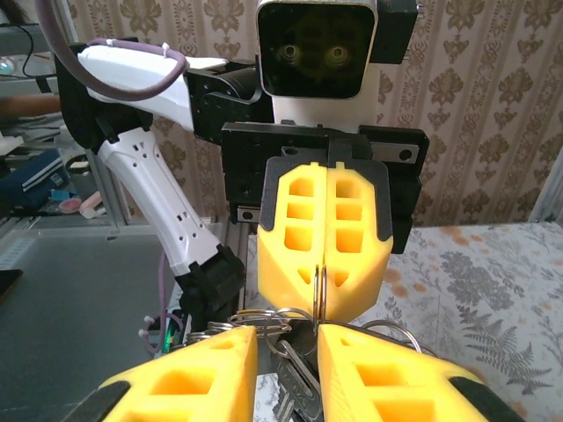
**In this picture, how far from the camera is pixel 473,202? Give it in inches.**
32.8

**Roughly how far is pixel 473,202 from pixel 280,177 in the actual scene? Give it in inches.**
32.7

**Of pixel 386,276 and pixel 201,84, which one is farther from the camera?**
pixel 386,276

